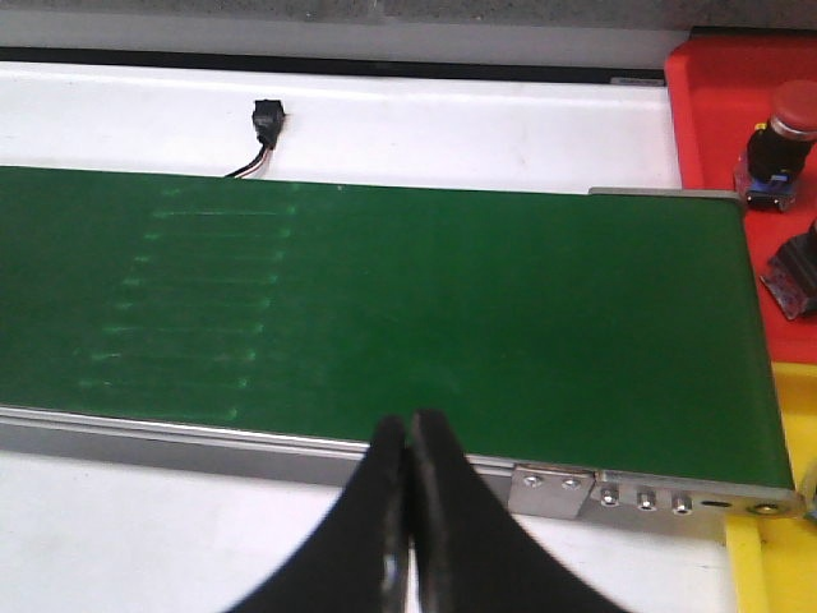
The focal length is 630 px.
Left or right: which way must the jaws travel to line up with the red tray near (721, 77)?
right
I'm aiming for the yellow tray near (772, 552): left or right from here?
right
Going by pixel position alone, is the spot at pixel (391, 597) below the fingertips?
yes
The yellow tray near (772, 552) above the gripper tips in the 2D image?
no
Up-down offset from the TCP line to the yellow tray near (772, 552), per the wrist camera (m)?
down: 0.149 m
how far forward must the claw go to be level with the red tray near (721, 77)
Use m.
approximately 0.386 m
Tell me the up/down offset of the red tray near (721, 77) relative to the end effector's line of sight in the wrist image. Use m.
up: 0.055 m
